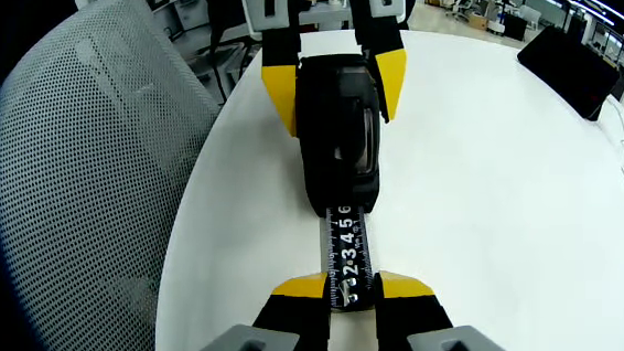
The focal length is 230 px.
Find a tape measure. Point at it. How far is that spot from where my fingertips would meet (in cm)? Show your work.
Where the fingertips would meet: at (352, 271), depth ≈ 12.5 cm
Tape measure: at (351, 274), depth ≈ 11.5 cm
Forward = object depth - fingertip depth = 11.5 - 12.5 = -1.0 cm
Right of the fingertips ≈ -0.1 cm
Down from the fingertips ≈ -0.4 cm
Total distance = √(forward² + right² + down²) = √((-1.0)² + (-0.1)² + (-0.4)²) = 1.1 cm
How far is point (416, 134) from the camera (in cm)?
20.6
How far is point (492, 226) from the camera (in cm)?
14.0
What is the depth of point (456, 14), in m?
3.707
